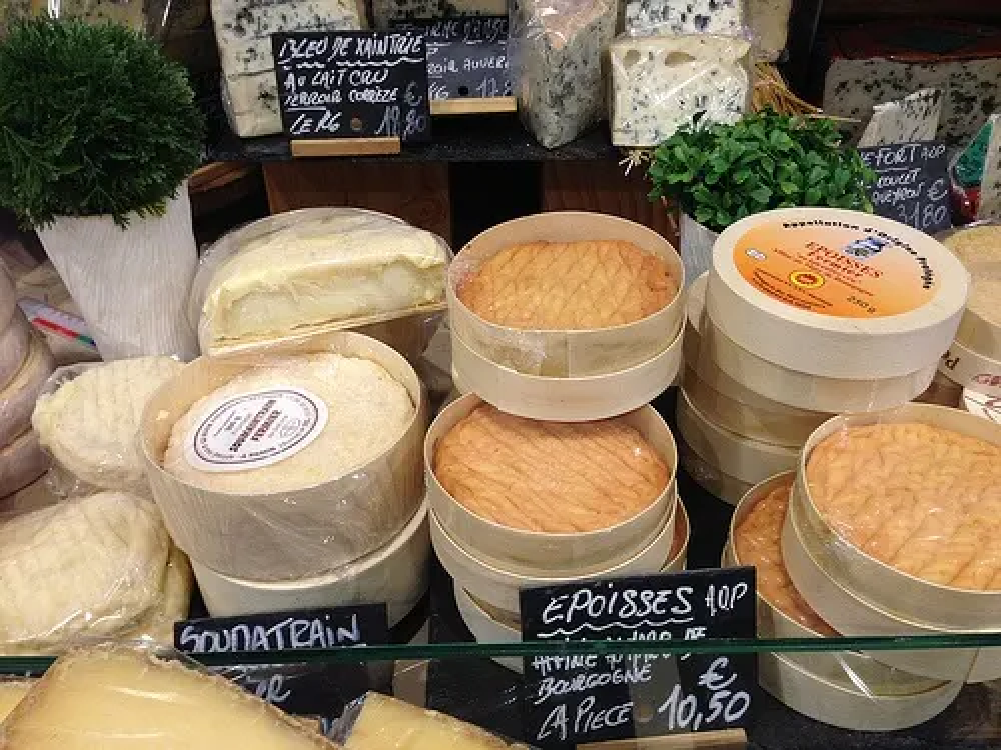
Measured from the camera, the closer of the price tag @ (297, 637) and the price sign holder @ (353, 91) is the price tag.
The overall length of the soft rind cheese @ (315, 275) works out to 137 mm.
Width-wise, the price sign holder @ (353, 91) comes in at 99 mm.
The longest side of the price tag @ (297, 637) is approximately 96 mm.
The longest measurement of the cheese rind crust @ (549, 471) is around 108 mm.
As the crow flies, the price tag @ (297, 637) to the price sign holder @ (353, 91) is 447 mm.
